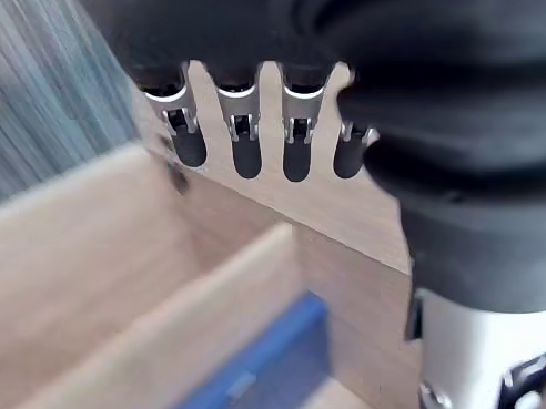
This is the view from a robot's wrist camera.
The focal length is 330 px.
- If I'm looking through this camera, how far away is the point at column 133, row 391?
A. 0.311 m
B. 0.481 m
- A. 0.311 m
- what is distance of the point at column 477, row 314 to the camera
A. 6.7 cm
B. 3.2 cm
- A. 6.7 cm
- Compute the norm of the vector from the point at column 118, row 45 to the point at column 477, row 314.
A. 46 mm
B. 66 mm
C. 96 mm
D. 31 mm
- C. 96 mm
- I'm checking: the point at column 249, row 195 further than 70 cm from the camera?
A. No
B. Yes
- A. No
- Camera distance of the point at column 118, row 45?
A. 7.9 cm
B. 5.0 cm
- A. 7.9 cm
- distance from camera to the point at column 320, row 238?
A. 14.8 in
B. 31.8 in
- A. 14.8 in
